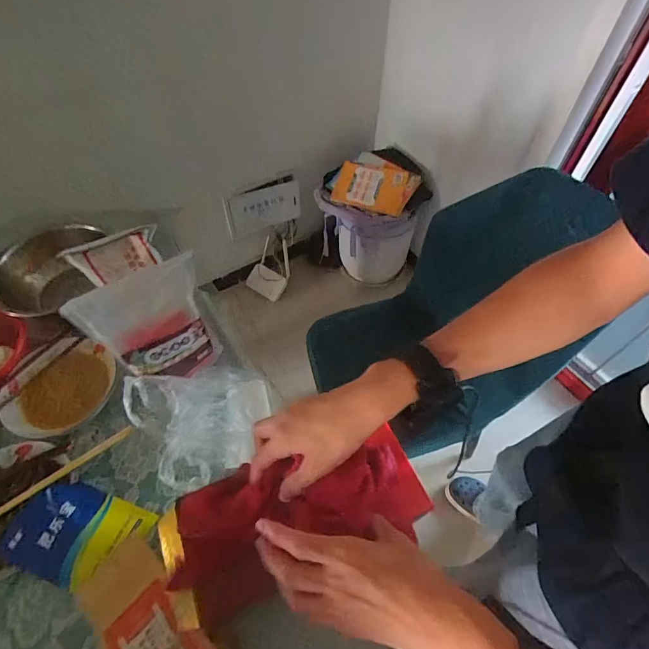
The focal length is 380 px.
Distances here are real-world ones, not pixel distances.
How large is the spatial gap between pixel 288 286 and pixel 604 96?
1.269 m

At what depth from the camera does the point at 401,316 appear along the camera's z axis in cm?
122.9

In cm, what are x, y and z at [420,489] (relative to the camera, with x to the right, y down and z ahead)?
(11.4, 19.4, 45.1)

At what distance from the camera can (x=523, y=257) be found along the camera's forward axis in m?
1.089

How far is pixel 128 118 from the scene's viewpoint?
1.115m

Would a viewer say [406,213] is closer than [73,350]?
No

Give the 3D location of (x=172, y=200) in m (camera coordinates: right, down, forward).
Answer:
(-0.553, -0.452, 1.395)

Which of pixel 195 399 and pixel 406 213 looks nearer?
pixel 195 399

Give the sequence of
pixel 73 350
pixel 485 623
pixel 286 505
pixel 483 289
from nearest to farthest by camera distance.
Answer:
1. pixel 485 623
2. pixel 286 505
3. pixel 73 350
4. pixel 483 289

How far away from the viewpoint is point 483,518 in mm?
1200

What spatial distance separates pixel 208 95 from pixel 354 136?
23.78 inches

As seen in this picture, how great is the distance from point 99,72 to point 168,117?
0.180m

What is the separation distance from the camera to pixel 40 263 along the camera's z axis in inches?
29.61

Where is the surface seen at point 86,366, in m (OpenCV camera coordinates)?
(-0.419, 0.074, 0.674)

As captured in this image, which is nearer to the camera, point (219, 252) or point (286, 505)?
point (286, 505)

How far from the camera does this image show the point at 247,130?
118.6 centimetres

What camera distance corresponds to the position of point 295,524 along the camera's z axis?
0.372 m

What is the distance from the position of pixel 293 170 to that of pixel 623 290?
4.345 feet

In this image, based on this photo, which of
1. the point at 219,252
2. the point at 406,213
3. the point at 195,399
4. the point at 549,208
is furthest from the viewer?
the point at 219,252

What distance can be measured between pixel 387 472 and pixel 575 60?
1.269 metres

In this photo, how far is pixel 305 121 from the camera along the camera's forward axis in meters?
1.215

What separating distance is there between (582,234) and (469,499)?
0.860 meters

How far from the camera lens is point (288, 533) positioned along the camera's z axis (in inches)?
13.20
